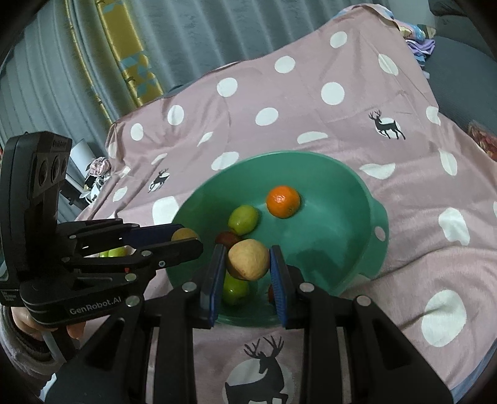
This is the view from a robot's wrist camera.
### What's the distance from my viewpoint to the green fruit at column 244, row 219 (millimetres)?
Approximately 245 mm.

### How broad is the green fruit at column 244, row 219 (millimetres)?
Approximately 36 mm.

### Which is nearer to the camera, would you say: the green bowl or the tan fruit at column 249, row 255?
The tan fruit.

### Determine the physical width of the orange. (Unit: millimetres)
Approximately 45 mm.

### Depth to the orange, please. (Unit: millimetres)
Approximately 238 mm.

